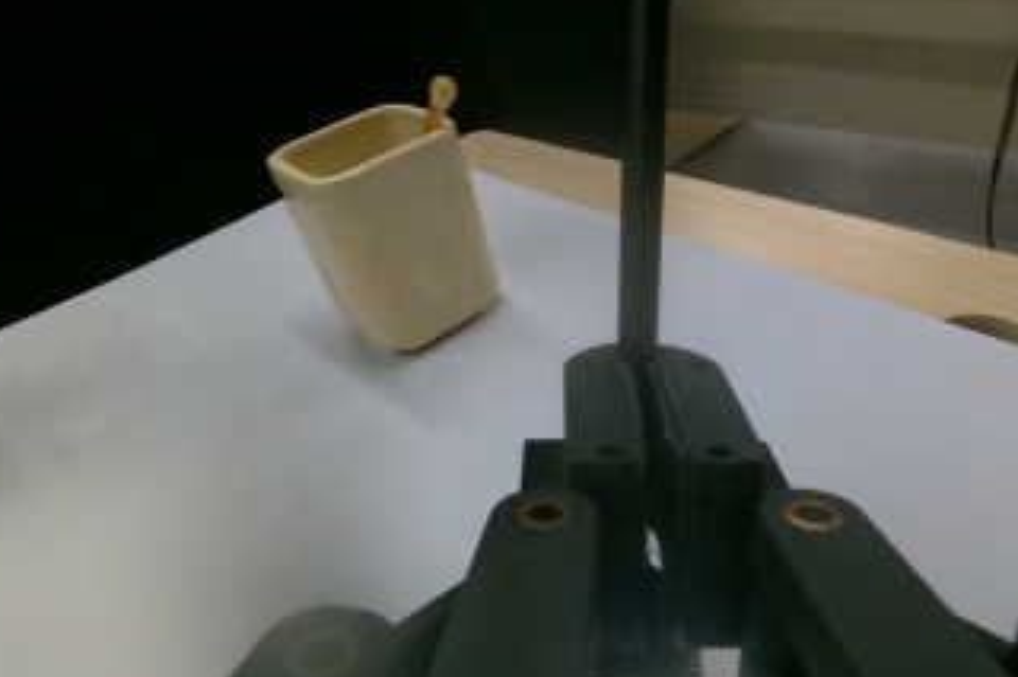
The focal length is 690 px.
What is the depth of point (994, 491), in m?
0.25
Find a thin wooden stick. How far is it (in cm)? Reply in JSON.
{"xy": [440, 103], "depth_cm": 33.3}
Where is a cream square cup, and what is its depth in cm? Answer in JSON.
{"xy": [386, 227], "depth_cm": 33.9}
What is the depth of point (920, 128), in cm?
132.1
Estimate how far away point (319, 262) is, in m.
0.38
